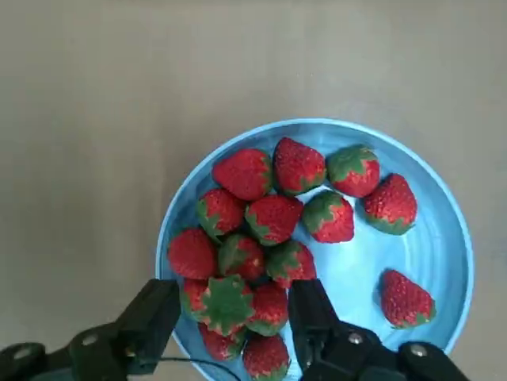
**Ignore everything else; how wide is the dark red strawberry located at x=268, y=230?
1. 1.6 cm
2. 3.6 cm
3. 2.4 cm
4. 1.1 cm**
2

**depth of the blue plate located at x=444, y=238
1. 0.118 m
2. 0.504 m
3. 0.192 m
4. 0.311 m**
3

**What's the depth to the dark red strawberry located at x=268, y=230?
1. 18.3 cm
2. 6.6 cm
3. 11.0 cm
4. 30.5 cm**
1

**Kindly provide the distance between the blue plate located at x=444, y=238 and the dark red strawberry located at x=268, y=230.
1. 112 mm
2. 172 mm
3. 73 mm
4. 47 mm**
1

